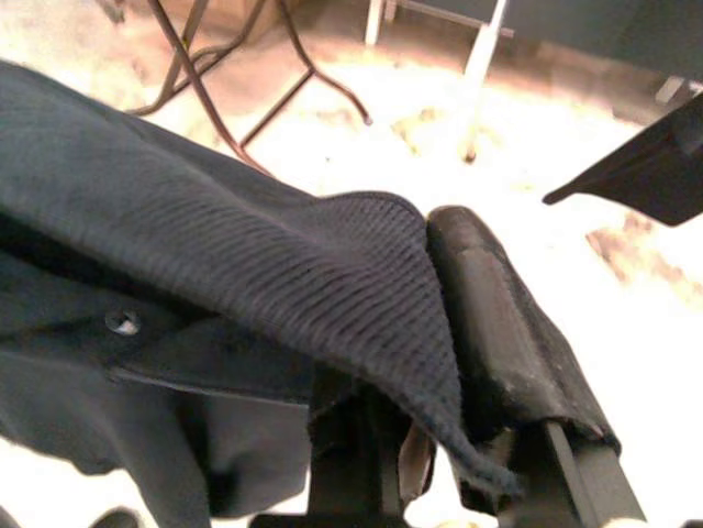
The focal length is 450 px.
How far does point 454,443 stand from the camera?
70mm

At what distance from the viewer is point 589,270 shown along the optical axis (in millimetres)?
1050

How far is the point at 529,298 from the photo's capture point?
0.06m

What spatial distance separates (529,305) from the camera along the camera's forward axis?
0.205ft

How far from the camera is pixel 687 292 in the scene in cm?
104.9

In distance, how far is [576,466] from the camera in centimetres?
6.9

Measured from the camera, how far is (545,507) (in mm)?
70

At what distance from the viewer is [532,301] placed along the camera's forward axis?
0.209 feet

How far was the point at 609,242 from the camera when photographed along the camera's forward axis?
1114mm
